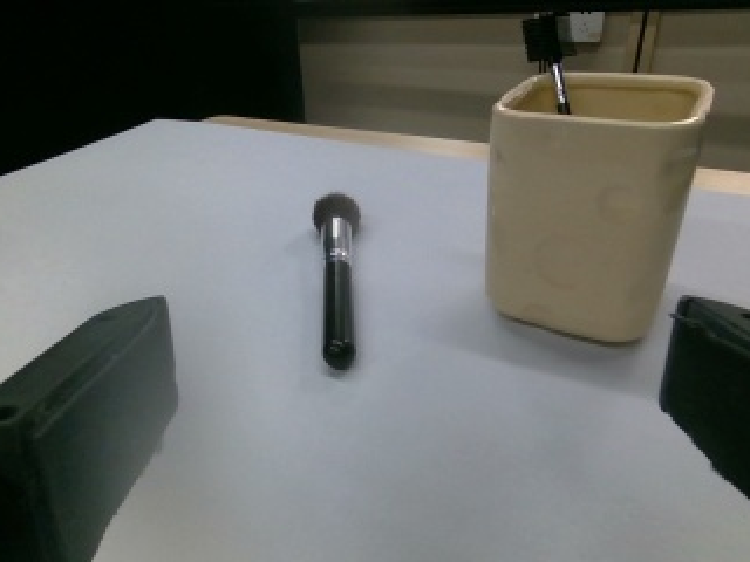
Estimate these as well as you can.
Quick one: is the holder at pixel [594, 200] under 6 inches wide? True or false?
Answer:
true
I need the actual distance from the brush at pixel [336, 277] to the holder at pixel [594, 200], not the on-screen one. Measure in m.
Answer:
about 0.142 metres
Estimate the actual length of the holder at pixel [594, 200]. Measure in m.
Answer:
about 0.129 metres
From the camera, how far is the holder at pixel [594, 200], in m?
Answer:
about 0.205 metres
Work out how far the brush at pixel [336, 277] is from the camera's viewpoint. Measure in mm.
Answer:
about 290 millimetres
